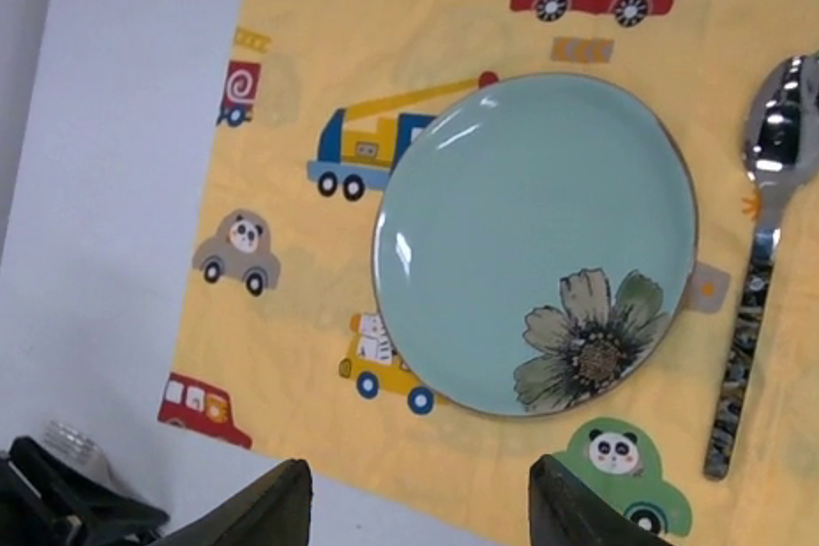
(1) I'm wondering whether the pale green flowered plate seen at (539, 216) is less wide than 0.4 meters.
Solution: Yep
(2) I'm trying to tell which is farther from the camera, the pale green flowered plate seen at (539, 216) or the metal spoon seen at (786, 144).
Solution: I'd go with the pale green flowered plate.
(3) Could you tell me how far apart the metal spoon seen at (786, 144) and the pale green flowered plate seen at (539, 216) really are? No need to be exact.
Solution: Roughly 13 centimeters in a straight line.
